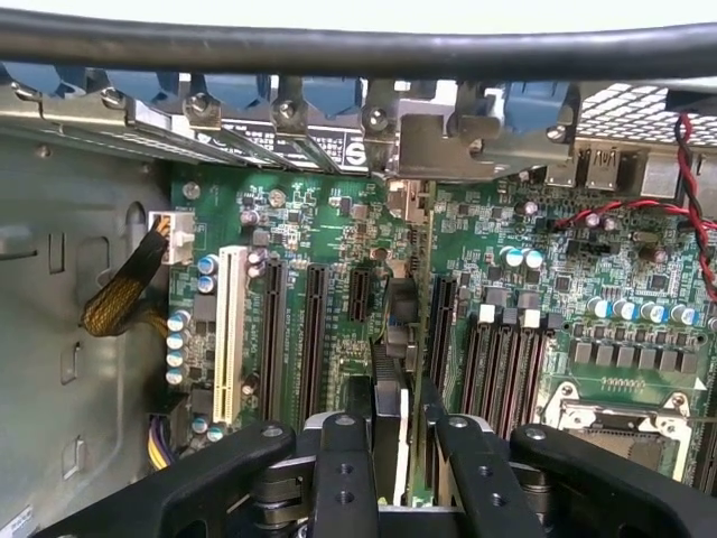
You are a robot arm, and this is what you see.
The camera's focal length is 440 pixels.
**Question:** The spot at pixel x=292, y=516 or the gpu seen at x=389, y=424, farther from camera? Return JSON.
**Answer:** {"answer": "gpu seen at x=389, y=424"}

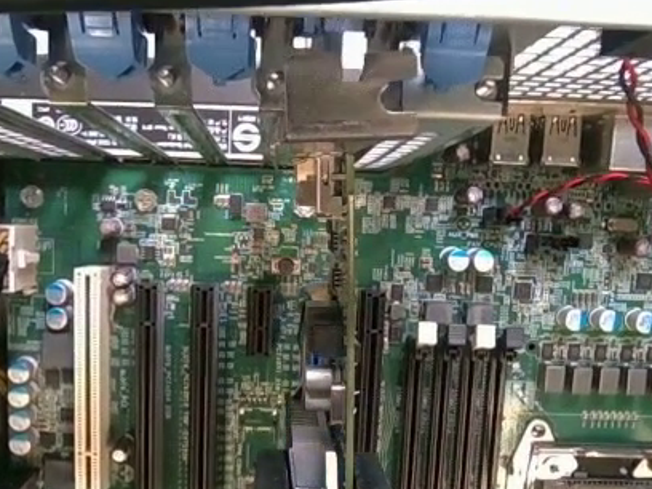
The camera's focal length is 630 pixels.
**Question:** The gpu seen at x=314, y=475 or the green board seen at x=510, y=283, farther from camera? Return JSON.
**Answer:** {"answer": "green board"}

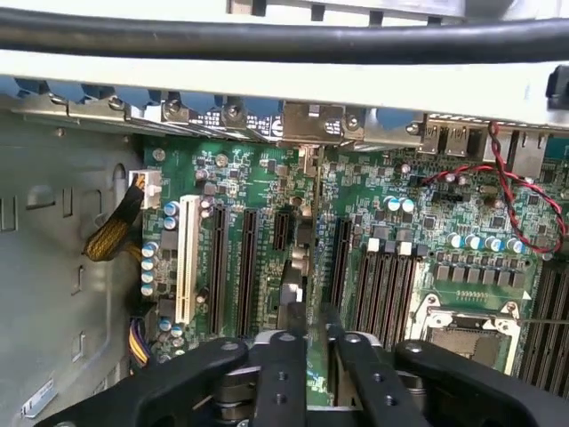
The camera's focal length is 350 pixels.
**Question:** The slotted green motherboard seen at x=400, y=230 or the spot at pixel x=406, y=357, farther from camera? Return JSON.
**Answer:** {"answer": "slotted green motherboard seen at x=400, y=230"}

